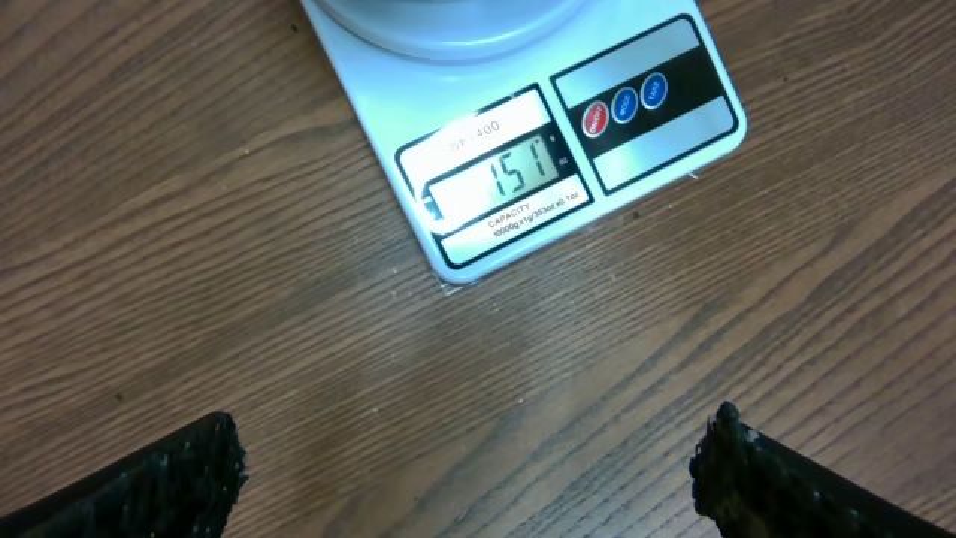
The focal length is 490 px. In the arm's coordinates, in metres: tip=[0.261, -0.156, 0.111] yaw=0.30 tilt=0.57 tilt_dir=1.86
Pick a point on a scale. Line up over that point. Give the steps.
Scale: at (493, 178)
Spot straight below the gripper: (474, 377)
Offset right in the picture ≈ 0.007 m
Offset up in the picture ≈ 0.084 m
Picture right, in the arm's axes = (cos(yaw), sin(yaw)) = (cos(0.30), sin(0.30)) = (0.955, 0.296)
Picture up, in the arm's axes = (-sin(yaw), cos(yaw)) = (-0.296, 0.955)
Move = offset right × picture right + offset up × picture up = 0.007 × (0.955, 0.296) + 0.084 × (-0.296, 0.955) = (-0.018, 0.082) m
New position = tip + move = (0.261, -0.156) + (-0.018, 0.082) = (0.243, -0.074) m
Distance to move = √((-0.018)² + 0.082²) = 0.084 m
Lined up before moving (within 0.02 m)? 0.084 ≥ 0.02, so no
